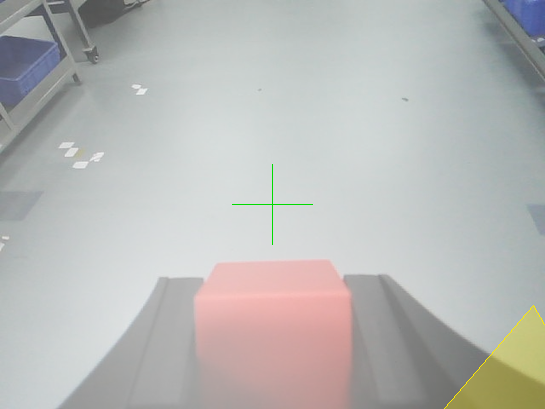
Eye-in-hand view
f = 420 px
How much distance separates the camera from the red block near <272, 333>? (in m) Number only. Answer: 0.09
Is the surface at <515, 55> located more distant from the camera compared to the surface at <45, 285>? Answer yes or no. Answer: yes
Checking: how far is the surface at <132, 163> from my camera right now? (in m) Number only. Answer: 1.85
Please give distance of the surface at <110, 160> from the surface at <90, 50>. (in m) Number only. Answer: 1.14
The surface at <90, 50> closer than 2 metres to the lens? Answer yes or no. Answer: no
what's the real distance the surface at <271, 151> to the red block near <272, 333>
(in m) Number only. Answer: 1.68
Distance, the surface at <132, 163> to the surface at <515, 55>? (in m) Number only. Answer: 1.84
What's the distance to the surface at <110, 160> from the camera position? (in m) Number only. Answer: 1.89
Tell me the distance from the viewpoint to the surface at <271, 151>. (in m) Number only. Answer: 1.76
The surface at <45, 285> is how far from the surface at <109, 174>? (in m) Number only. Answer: 0.56
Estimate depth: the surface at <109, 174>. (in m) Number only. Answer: 1.82
